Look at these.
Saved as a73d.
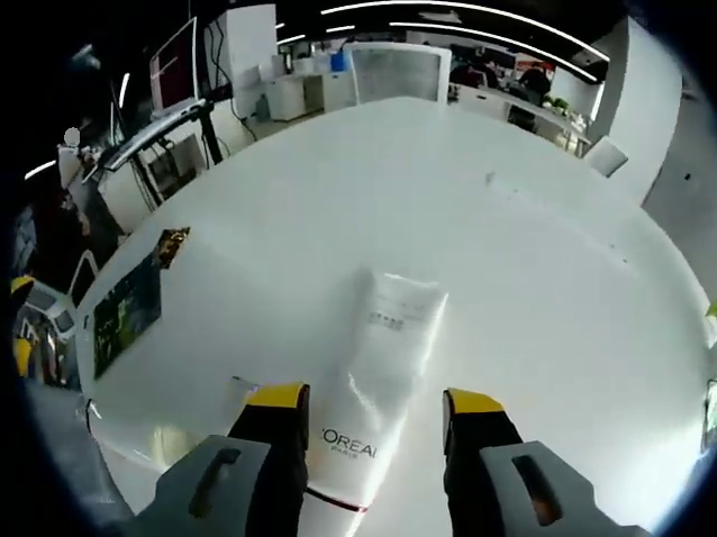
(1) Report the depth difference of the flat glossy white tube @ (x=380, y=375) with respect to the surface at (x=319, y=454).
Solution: approximately 0.031 meters
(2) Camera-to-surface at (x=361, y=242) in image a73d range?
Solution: approximately 0.211 meters
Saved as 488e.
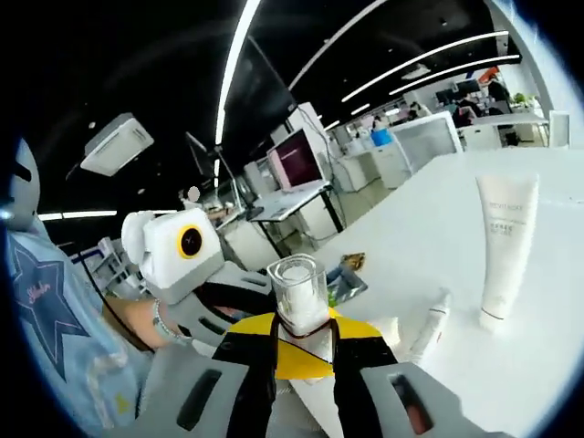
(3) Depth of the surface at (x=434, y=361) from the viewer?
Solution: approximately 0.143 meters
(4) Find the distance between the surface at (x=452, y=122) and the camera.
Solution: approximately 0.734 meters
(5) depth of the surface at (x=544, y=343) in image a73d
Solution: approximately 0.138 meters
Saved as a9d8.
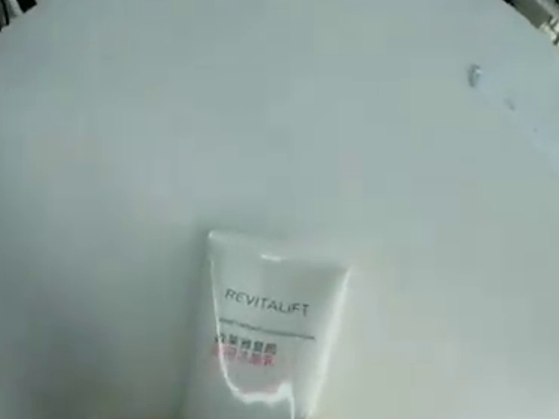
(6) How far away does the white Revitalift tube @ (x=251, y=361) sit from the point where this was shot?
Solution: approximately 0.096 meters
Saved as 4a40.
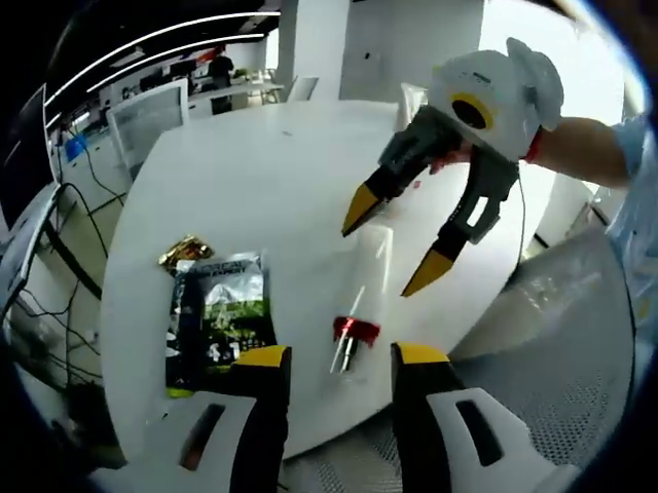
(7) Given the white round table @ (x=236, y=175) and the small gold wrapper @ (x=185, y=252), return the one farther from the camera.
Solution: the white round table
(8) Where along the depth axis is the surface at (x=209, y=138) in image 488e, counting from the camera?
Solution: approximately 3.071 meters
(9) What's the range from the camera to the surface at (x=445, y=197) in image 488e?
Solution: approximately 0.453 meters
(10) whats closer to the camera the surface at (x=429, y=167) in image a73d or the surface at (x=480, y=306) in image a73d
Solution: the surface at (x=480, y=306) in image a73d
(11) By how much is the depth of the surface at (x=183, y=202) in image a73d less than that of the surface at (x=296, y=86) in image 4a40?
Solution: 1.100 meters
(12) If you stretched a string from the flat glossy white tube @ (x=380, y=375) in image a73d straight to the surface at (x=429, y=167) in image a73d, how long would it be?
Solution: approximately 0.291 meters
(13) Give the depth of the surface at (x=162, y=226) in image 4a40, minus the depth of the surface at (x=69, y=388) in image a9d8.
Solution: 0.166 meters
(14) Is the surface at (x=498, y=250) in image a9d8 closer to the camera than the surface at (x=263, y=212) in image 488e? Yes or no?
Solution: yes
